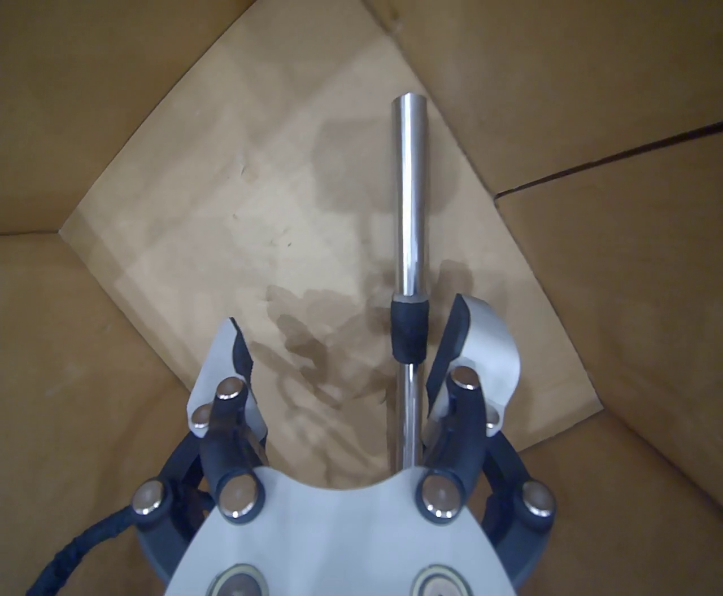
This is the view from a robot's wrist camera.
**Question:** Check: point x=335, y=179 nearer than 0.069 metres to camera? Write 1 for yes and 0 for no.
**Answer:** 0

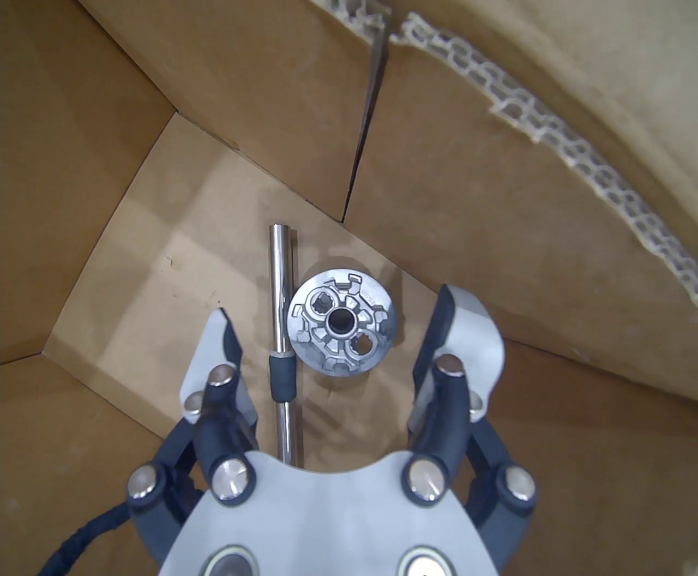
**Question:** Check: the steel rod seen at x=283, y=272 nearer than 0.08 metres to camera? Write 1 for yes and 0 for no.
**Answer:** 0

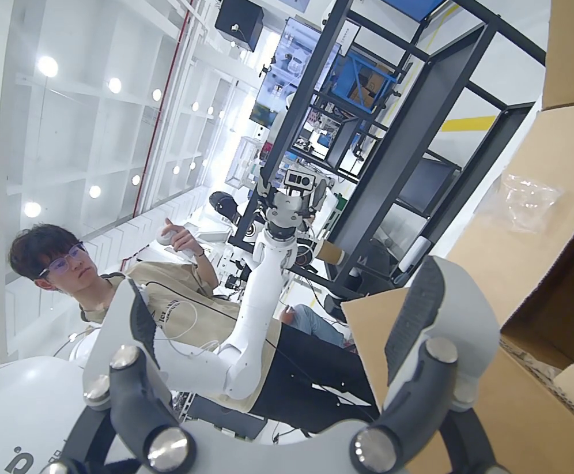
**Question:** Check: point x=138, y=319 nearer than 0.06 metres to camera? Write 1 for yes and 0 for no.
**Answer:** 0

